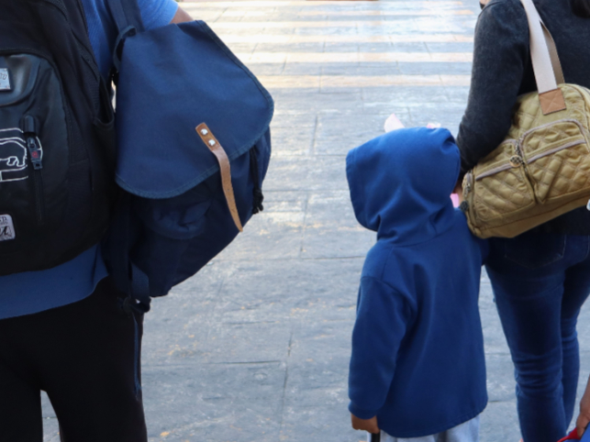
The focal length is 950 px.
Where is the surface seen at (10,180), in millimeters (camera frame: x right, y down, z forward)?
(-467, -69, 1614)

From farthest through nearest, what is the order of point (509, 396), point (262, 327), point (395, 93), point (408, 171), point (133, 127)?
point (395, 93) > point (262, 327) > point (509, 396) > point (408, 171) > point (133, 127)

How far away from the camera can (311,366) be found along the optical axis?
3634 mm

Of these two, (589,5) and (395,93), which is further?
(395,93)

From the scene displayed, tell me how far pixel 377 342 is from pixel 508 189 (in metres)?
0.51

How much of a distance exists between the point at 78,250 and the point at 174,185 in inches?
8.2

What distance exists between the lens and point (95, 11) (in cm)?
188

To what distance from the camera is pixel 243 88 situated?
1.89m

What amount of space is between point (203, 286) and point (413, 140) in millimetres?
2334

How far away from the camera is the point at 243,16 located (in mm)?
11755

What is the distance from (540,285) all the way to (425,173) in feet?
1.78

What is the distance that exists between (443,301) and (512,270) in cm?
33

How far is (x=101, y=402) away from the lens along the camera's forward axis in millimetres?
2024

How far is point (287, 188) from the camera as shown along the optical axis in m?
5.69

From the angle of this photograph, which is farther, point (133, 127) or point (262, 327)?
point (262, 327)

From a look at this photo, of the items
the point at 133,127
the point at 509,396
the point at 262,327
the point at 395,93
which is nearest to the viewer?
the point at 133,127

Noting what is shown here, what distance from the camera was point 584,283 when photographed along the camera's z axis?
2676 mm

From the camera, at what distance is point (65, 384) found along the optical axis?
1985 mm

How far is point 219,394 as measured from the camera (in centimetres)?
349

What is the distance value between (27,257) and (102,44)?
1.54 ft

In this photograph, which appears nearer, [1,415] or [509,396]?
[1,415]

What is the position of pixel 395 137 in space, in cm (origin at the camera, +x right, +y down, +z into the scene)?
(25, -21, 231)

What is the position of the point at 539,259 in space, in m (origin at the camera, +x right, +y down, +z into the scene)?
(0.66, 0.11, 2.50)
